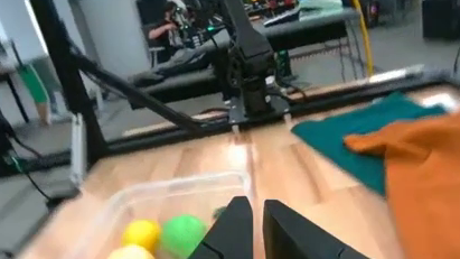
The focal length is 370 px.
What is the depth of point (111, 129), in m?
0.91
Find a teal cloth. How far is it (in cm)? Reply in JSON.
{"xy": [322, 133], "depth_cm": 62.5}
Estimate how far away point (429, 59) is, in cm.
333.0
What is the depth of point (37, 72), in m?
4.05
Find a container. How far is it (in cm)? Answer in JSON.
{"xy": [158, 200], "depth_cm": 45.5}
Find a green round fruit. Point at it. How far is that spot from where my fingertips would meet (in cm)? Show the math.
Where the fingertips would meet: pixel (249, 214), depth: about 10.9 cm
Green round fruit: pixel (186, 228), depth: about 36.4 cm
Forward = object depth - fingertip depth = 36.4 - 10.9 = 25.5 cm
Right of the fingertips: about -3.9 cm
Down from the fingertips: about 5.7 cm
Straight-line distance = sqrt(forward^2 + right^2 + down^2) = sqrt(25.5^2 + (-3.9)^2 + 5.7^2) = 26.4 cm
